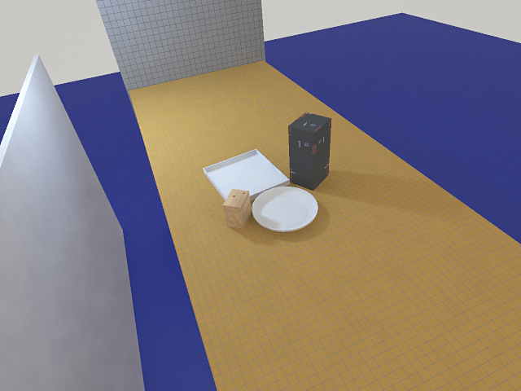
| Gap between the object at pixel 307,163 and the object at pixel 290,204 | 1.3 inches |
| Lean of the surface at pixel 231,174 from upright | 90 deg |
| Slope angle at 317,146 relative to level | 90 deg |
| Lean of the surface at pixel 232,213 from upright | 0 deg |
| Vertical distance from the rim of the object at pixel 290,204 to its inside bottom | 0.8 inches |
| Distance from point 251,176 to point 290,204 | 7.3 inches |
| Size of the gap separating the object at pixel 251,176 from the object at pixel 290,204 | 0.5 inches |
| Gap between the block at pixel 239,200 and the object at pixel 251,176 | 0.4 inches |
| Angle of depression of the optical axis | 39 deg |
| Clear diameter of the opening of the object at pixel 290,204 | 7.0 inches |
